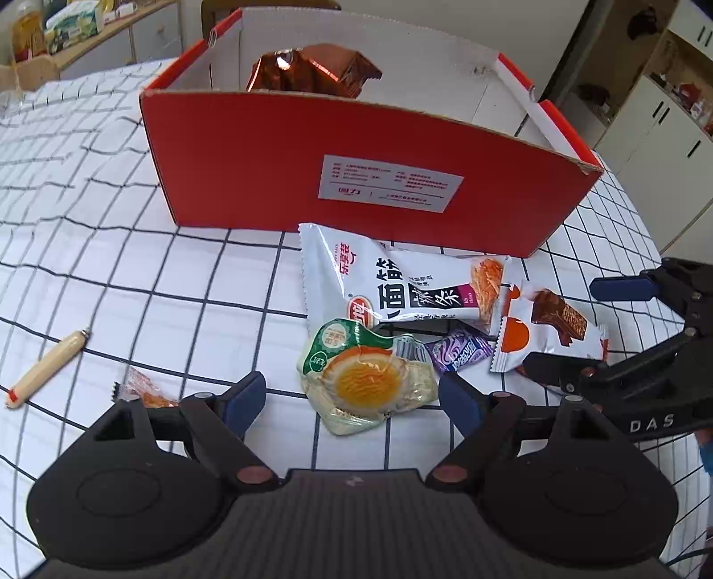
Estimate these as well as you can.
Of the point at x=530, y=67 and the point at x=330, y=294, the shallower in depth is the point at x=330, y=294.
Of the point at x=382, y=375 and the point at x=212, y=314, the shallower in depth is the point at x=382, y=375.
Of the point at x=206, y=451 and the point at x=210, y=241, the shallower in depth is the point at x=206, y=451.
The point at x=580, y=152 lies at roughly 7.0 inches from the camera.
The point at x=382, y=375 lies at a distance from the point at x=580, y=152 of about 8.0 inches.
